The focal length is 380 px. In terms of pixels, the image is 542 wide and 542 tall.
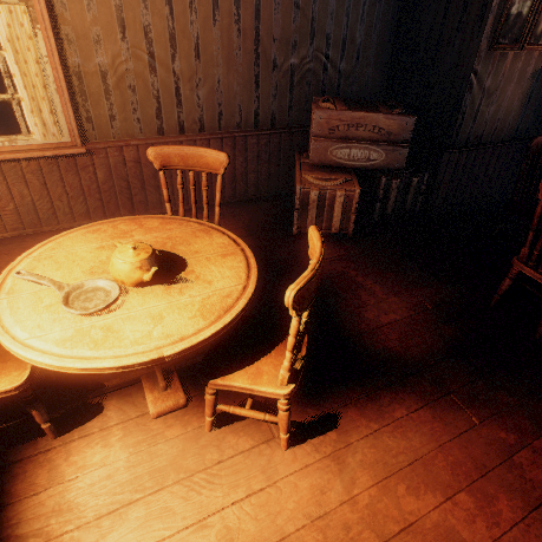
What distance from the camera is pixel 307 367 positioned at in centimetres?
270

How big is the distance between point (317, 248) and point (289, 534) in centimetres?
141

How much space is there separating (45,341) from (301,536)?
1527 mm

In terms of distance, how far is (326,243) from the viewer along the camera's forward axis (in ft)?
13.4

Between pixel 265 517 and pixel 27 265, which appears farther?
pixel 27 265

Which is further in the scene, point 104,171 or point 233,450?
point 104,171

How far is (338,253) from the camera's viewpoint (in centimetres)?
393

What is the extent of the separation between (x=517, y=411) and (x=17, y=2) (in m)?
4.83

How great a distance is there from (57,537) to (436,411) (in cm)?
220

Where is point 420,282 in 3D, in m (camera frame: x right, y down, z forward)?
(1.46, 0.11, 3.58)

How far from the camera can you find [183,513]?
6.34ft

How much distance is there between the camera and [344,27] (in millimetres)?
4335

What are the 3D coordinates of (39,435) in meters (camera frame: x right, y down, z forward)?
(-1.33, 0.95, 2.27)

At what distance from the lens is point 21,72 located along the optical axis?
3.36m

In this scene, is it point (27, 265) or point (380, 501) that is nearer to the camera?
point (380, 501)

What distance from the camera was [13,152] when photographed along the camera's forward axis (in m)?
3.60

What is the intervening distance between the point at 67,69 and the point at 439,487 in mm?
4326

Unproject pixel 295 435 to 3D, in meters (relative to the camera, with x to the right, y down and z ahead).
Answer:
(0.16, 0.99, 2.28)

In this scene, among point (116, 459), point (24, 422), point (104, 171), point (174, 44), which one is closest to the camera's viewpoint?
point (116, 459)

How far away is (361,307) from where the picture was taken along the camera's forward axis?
326cm

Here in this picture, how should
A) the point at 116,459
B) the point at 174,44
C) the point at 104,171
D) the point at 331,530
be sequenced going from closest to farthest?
the point at 331,530 → the point at 116,459 → the point at 174,44 → the point at 104,171

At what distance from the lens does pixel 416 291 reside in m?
3.47

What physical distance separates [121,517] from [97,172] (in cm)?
326
